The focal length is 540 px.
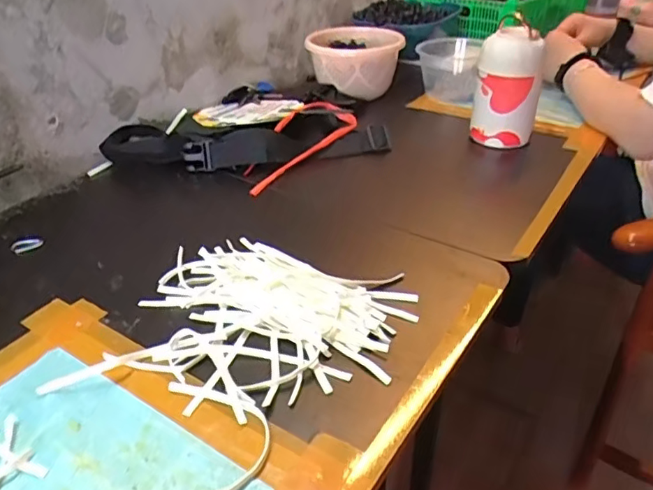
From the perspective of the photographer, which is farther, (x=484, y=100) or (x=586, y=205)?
(x=586, y=205)

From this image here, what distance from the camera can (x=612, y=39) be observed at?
1.268m

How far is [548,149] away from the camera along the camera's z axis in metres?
0.863

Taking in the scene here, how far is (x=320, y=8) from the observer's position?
113.1 cm

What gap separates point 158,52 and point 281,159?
26.6 centimetres

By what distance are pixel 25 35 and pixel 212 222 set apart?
0.323 m

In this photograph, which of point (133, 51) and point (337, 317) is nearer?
point (337, 317)

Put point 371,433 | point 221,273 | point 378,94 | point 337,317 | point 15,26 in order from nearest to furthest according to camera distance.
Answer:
point 371,433
point 337,317
point 221,273
point 15,26
point 378,94

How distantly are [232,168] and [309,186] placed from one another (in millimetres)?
115

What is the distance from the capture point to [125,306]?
21.23 inches

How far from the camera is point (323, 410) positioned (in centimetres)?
42.2

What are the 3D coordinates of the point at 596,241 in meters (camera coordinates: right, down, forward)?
(0.514, -0.007, 1.029)

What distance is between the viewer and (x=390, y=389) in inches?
17.35

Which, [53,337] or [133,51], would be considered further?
[133,51]

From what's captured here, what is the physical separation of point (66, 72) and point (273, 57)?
1.405 ft

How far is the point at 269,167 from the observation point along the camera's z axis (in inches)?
30.58

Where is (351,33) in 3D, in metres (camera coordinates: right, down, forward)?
(0.050, -0.417, 1.071)

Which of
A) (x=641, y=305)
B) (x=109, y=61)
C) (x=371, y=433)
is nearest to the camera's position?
(x=371, y=433)

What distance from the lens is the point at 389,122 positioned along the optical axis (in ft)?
3.170

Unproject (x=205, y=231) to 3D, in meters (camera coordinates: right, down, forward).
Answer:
(-0.165, -0.019, 0.739)

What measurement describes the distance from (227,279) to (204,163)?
286 mm

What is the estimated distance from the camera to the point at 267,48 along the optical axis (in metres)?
1.036

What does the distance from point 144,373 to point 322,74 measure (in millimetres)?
731
